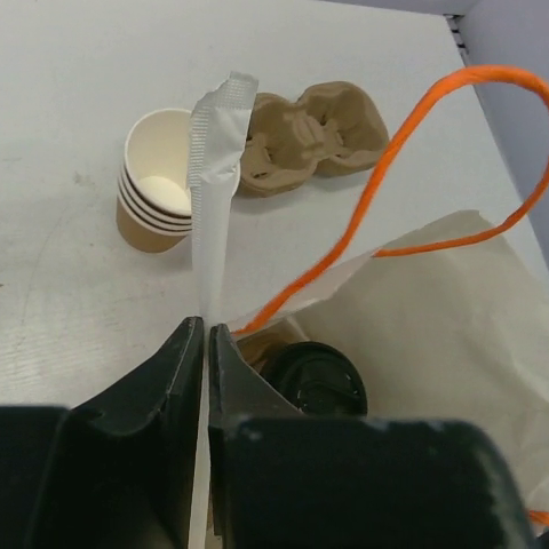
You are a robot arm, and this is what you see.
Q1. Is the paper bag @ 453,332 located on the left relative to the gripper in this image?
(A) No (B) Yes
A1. (A) No

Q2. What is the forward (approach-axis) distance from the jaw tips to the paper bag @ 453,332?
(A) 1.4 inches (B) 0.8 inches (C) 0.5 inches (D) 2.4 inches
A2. (D) 2.4 inches

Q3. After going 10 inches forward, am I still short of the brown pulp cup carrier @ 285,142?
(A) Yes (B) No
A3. (A) Yes

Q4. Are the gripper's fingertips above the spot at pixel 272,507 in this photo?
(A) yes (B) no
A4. (A) yes

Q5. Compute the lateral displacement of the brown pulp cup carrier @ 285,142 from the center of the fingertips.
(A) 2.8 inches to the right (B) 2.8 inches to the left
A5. (A) 2.8 inches to the right

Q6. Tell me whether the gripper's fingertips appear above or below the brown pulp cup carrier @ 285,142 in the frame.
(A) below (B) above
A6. (A) below

